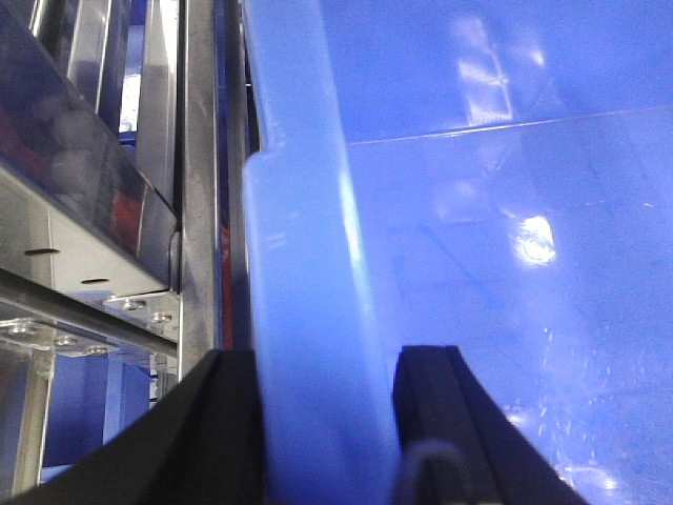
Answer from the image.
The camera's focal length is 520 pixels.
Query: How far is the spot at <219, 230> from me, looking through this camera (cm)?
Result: Roughly 34.5 cm.
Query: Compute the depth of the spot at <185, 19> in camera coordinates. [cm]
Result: Roughly 40.7 cm from the viewpoint.
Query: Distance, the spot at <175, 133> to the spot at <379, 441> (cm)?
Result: Roughly 32.7 cm in a straight line.
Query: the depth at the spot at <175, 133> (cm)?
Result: Approximately 36.8 cm.
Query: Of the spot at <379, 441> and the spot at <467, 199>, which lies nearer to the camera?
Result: Looks like the spot at <379, 441>.
